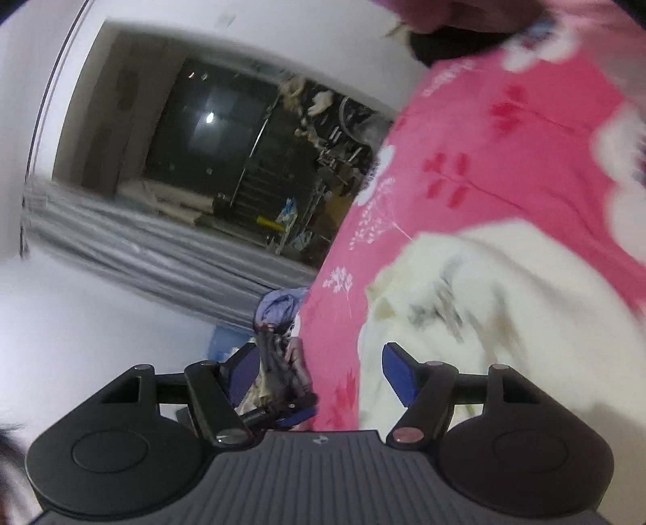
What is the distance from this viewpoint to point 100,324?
148.9 cm

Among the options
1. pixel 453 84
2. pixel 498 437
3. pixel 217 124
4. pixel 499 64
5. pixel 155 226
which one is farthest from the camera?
pixel 217 124

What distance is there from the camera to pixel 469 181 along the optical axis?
1.394 feet

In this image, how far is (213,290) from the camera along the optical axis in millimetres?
1748

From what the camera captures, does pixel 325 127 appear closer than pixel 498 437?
No

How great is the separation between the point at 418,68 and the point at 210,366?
181.0 centimetres

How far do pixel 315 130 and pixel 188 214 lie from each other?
53.93 inches

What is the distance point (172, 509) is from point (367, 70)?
1.818 meters

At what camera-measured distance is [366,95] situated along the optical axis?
4.953 feet

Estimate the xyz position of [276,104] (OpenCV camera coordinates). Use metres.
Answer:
(-0.460, -1.809, 2.766)

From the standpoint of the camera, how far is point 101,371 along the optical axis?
1.270 metres

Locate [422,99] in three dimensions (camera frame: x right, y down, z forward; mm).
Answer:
(272, -475, 673)

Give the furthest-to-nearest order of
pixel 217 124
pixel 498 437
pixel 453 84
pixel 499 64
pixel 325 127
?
pixel 217 124, pixel 325 127, pixel 453 84, pixel 499 64, pixel 498 437

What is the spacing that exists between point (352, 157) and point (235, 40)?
121.0cm

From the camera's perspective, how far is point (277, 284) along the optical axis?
1809mm

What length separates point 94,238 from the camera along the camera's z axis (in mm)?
1520

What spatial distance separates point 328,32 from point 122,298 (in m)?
2.084

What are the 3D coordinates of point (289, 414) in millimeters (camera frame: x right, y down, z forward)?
(-68, 298, 612)

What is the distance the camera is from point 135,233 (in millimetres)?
1563

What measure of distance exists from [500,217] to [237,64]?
10.676ft

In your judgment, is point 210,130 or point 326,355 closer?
point 326,355

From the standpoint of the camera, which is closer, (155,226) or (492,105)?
(492,105)

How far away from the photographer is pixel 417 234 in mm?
527
